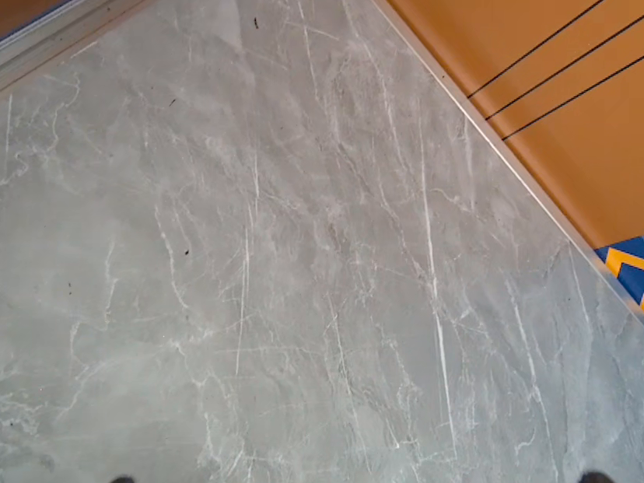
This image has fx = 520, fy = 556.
Tell me how far into the scene pixel x=581, y=321 sits, measured from the camera. A rough figure will do.
Answer:
Pixel x=581, y=321 sits about 65 cm away.
Estimate the distance from the camera to pixel x=127, y=197. A rough figure will do.
Answer:
Roughly 45 cm from the viewpoint.
i need the depth for pixel x=5, y=119
A rough figure will do.
Answer:
Roughly 42 cm from the viewpoint.
For this image, determine the depth of pixel x=169, y=169. A rough figure will do.
Answer:
The depth is 47 cm.
